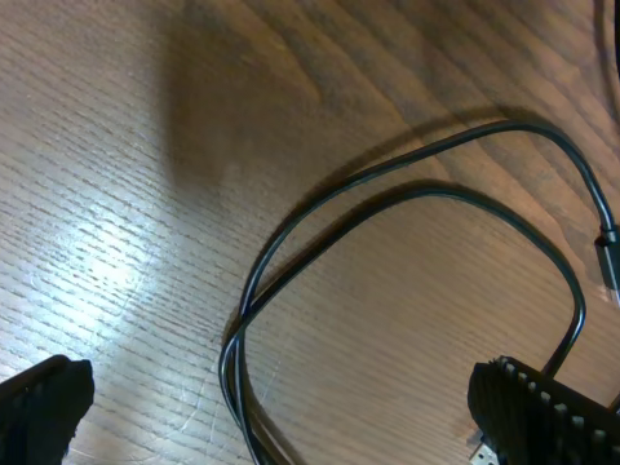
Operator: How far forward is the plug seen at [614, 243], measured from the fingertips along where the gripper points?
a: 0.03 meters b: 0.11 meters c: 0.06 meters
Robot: b: 0.11 meters
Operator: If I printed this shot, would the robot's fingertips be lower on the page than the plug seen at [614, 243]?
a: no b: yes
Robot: b: yes
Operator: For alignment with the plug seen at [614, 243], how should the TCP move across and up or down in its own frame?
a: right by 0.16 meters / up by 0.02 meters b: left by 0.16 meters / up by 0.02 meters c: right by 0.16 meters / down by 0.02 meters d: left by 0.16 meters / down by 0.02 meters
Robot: c: right by 0.16 meters / down by 0.02 meters
